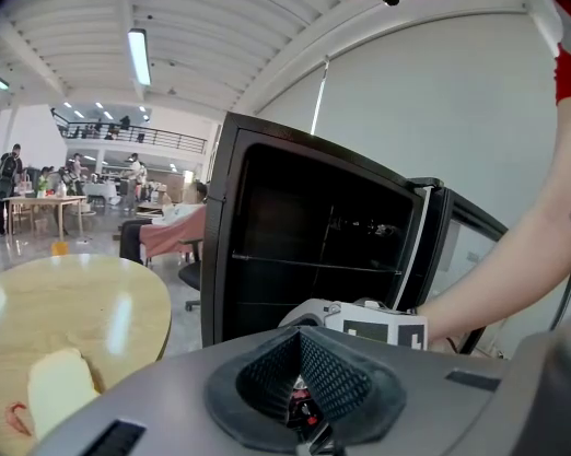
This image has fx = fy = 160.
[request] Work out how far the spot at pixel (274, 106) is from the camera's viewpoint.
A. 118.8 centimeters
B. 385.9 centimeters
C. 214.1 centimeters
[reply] C
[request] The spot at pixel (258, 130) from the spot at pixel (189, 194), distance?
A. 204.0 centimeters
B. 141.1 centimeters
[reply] A
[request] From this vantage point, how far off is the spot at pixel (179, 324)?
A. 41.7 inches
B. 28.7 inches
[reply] A
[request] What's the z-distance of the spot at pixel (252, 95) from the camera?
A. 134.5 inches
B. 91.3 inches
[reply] B
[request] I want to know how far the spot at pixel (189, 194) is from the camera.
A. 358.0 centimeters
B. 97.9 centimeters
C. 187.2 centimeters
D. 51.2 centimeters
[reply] C
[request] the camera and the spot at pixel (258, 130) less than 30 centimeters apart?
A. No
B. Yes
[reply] B
